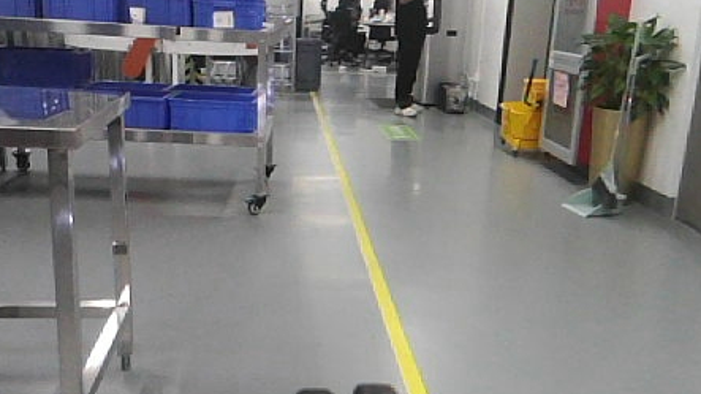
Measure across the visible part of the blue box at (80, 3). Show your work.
Actual size ≈ 37.3 cm
Endpoints: (41, 2), (120, 5)
Size in the image = sqrt((120 - 41)^2 + (5 - 2)^2) = 79 px
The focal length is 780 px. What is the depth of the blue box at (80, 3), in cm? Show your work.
Distance from the camera = focal length * actual size / size in the image = 780 * 37.3 / 79 = 368.3 cm
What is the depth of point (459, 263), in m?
3.257
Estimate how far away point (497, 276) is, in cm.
312.5
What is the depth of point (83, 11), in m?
3.665
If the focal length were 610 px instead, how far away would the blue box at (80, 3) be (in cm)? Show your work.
Distance from the camera = focal length * actual size / size in the image = 610 * 37.3 / 79 = 288.0 cm
